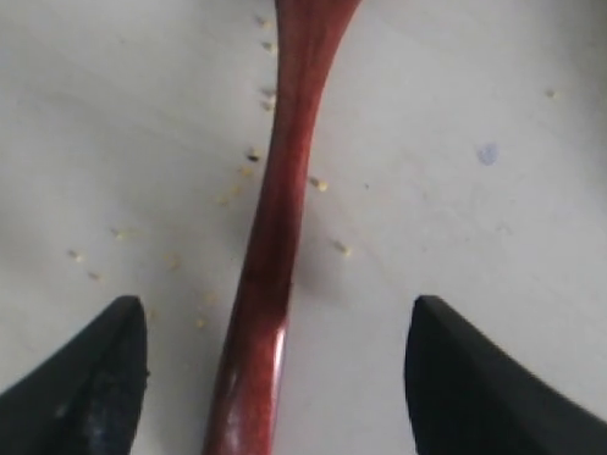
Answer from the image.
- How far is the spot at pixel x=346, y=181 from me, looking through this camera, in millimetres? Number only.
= 132
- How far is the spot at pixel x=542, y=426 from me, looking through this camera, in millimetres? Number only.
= 78
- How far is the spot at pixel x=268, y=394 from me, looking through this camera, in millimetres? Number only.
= 140
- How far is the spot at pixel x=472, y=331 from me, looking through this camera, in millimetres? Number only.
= 105
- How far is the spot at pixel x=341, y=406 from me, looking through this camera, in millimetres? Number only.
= 143
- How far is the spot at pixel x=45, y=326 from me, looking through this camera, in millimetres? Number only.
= 139
